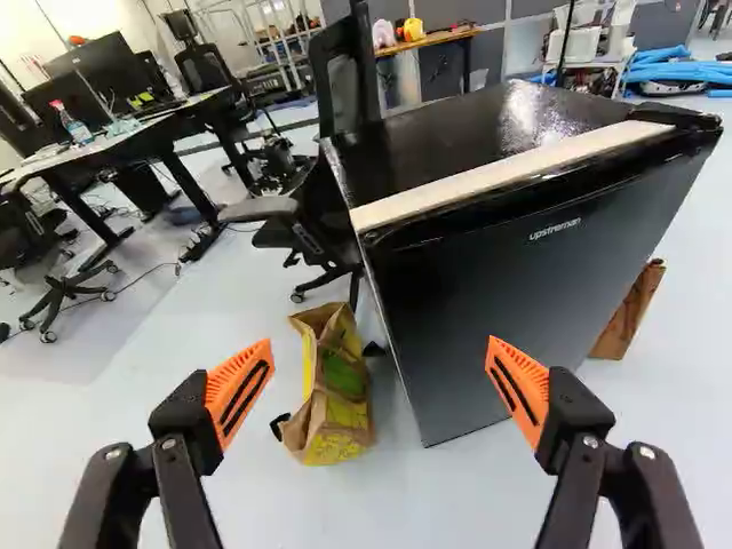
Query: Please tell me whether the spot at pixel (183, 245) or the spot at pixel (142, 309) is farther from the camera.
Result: the spot at pixel (183, 245)
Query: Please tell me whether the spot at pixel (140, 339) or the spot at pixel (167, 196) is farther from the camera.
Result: the spot at pixel (167, 196)
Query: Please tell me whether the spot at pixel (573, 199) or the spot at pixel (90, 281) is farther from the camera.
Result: the spot at pixel (90, 281)
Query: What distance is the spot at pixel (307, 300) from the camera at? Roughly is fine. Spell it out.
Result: five feet
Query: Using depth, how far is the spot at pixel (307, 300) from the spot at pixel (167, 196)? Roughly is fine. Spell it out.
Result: nine feet
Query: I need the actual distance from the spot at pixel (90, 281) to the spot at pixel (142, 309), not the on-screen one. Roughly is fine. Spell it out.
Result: three feet
